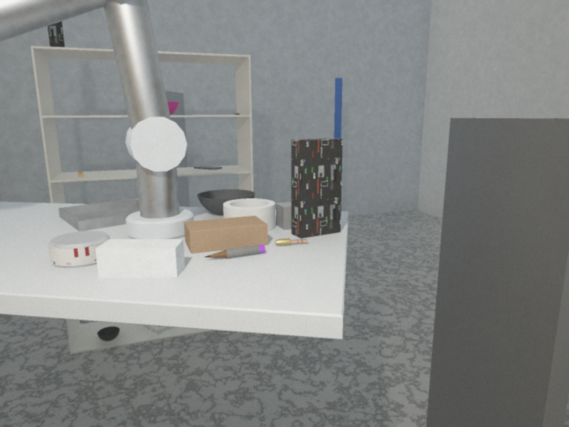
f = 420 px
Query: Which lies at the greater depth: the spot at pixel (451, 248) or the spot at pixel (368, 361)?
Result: The spot at pixel (368, 361).
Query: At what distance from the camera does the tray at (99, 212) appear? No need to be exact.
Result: 96 centimeters.
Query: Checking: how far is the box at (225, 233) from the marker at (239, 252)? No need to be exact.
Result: 5 centimeters.
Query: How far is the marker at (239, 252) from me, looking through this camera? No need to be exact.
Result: 65 centimeters.
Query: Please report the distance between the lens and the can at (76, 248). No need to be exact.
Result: 61 centimeters.
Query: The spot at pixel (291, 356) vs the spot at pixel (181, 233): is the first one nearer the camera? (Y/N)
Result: N.
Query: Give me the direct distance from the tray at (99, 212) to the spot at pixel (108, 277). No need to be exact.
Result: 44 centimeters.
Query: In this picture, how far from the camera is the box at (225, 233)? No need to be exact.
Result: 69 centimeters.
